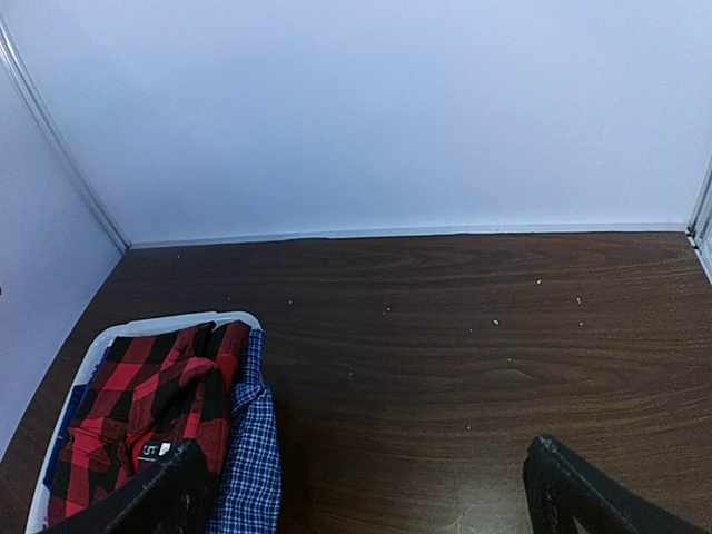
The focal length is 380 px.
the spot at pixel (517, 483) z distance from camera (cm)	29
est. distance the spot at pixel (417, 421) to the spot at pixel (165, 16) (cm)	63
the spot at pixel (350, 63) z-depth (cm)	44
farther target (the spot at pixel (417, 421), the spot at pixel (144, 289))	spot at pixel (144, 289)
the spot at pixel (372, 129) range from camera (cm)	50
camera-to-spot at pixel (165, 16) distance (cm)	41
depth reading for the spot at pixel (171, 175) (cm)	63
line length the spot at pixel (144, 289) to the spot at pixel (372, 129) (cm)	51
